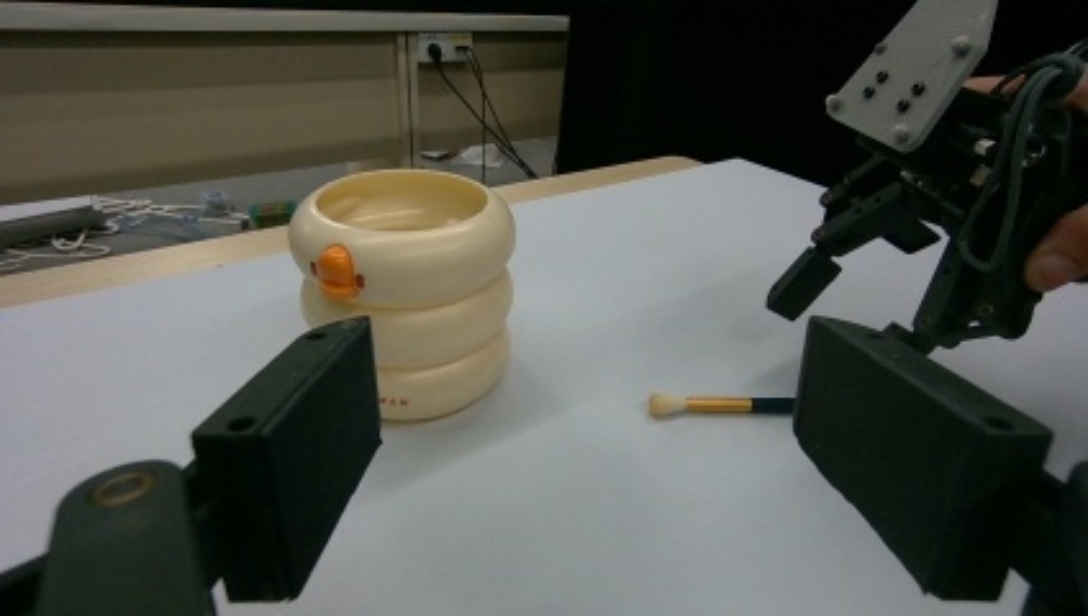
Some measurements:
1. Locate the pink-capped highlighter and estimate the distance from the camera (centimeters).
no pink-capped highlighter visible
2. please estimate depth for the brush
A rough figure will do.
29 centimetres
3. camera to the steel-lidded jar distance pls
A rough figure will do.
can't see any steel-lidded jar
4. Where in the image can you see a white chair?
not in view
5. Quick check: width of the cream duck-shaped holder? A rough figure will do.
9 centimetres
